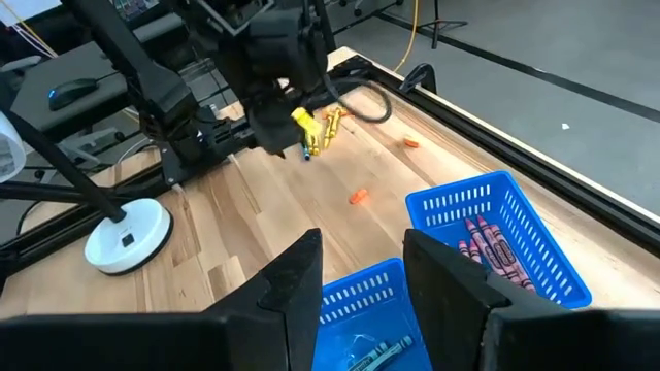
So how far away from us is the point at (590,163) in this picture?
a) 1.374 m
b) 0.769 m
a) 1.374 m
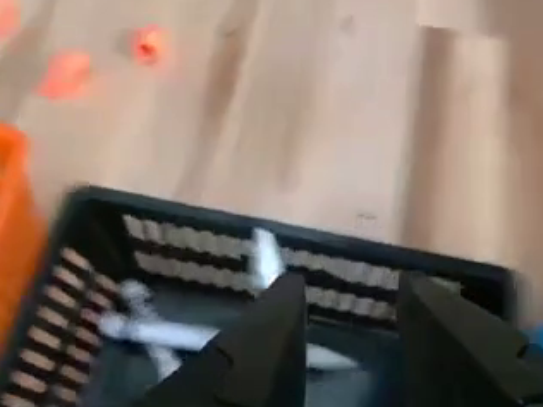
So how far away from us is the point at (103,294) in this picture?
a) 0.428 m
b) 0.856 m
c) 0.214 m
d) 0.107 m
c) 0.214 m
